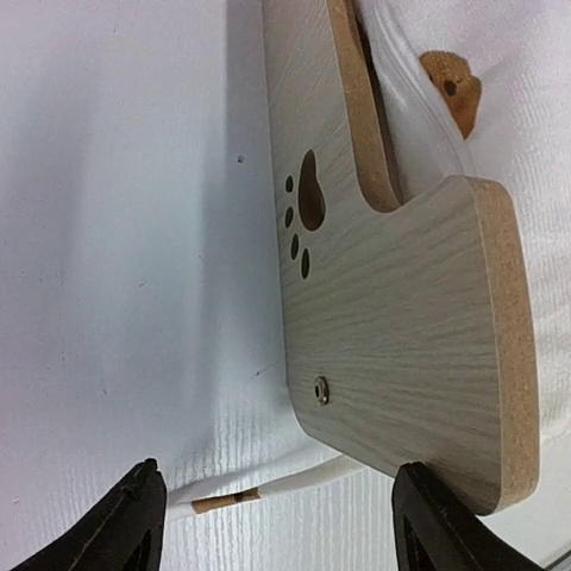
the footboard near [414, 321] distance from viewpoint (cm)	9.5
the footboard near [414, 321] L/R	right
